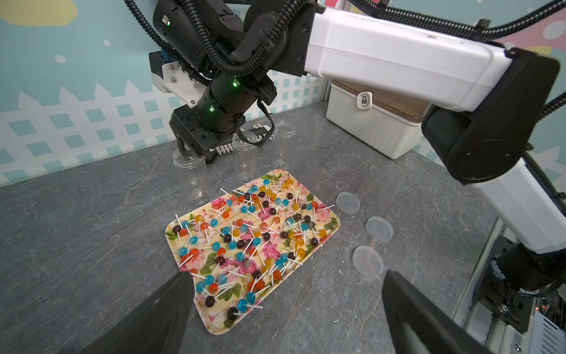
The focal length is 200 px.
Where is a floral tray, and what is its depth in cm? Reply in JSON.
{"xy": [214, 329], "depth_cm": 27.2}
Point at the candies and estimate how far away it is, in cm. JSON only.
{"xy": [244, 241], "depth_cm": 37.0}
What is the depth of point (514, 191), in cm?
28.7
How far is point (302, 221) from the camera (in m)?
0.417
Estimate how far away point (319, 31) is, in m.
0.181
